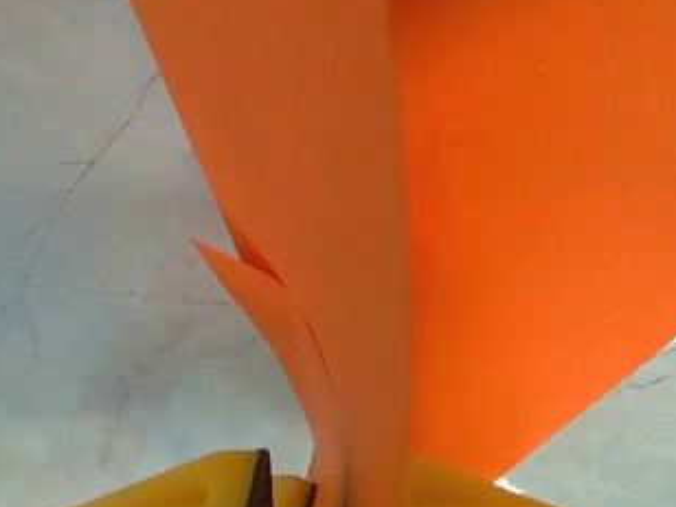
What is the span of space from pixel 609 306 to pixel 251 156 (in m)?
0.063

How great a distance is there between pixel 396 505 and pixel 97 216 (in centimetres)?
11.9

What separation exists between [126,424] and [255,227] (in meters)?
0.113

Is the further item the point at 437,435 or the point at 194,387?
the point at 194,387

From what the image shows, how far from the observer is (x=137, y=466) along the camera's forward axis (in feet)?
0.872

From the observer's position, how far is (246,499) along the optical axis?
8.1 centimetres

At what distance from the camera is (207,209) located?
16.5 centimetres

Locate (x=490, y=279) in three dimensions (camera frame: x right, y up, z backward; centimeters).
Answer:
(2.4, -0.4, -14.0)

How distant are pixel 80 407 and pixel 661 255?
176 mm

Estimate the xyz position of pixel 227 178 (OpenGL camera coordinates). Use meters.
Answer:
(-0.020, 0.013, -0.153)

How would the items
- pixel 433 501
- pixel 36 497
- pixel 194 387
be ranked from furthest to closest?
pixel 36 497, pixel 194 387, pixel 433 501

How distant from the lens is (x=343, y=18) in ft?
0.383

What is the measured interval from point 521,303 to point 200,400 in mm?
105

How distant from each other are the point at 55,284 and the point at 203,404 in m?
0.049

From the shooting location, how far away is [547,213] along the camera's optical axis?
0.424 ft

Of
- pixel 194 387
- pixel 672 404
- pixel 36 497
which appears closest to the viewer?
pixel 672 404

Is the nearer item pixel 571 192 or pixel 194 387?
pixel 571 192

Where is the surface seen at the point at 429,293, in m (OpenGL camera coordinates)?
(0.015, -0.006, -0.143)

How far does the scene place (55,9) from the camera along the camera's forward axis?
140 millimetres

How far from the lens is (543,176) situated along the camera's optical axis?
4.90 inches

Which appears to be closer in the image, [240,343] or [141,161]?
[141,161]

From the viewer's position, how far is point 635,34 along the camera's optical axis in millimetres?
106

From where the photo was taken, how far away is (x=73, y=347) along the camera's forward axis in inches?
8.88
